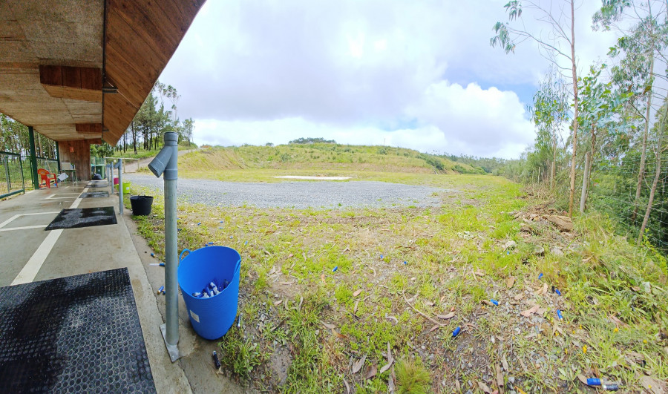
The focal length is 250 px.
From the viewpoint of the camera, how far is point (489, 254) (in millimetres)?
3219

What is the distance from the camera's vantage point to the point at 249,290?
2586mm

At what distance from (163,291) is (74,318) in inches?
23.5

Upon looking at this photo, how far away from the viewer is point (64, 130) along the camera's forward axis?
8.59 metres

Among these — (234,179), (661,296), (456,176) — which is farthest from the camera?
(456,176)

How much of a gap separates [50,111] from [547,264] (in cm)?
1011

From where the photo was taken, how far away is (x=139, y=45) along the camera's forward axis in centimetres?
257

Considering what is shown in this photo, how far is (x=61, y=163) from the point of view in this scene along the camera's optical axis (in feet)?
37.4

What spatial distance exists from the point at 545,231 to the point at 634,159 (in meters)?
1.74

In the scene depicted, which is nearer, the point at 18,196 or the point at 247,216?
the point at 247,216

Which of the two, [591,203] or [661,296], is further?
[591,203]

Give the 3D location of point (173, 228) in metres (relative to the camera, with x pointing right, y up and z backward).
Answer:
(-1.08, -0.21, -1.68)

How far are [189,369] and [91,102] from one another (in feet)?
20.8

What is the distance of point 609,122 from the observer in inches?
152

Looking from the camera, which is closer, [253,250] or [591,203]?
[253,250]

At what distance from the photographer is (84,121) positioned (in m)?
7.32

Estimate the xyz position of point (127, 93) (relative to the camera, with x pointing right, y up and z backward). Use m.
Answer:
(-3.49, 1.74, -4.20)

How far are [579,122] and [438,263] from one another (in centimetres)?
367

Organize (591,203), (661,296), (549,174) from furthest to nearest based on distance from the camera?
(549,174), (591,203), (661,296)

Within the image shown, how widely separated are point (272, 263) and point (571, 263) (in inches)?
130

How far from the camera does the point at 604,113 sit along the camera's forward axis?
377 cm

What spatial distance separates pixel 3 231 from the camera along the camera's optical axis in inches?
151

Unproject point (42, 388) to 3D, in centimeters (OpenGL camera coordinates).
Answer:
(-169, -111, -145)
